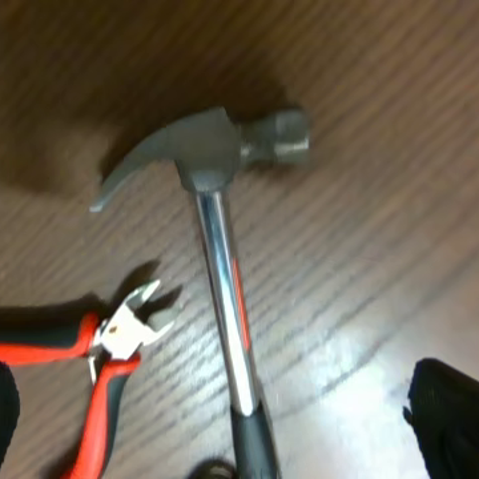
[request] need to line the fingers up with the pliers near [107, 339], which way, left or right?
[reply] Left
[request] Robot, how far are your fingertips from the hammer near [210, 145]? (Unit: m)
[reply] 0.067m
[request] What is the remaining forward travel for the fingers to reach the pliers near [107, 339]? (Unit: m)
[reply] 0.045m
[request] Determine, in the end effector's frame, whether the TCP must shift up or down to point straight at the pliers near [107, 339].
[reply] Down
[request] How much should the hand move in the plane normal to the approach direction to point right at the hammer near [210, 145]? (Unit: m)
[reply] 0.001m to the right, 0.044m up
